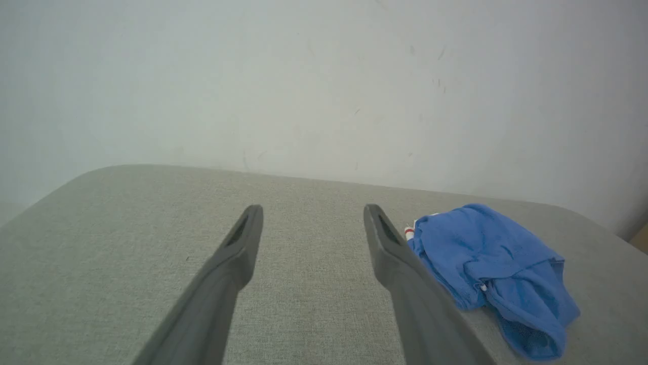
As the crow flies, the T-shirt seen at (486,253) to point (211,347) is 28 centimeters.
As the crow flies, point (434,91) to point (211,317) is 59 centimeters.
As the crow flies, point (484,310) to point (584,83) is 66 centimeters.
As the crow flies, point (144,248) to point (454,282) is 32 centimeters.
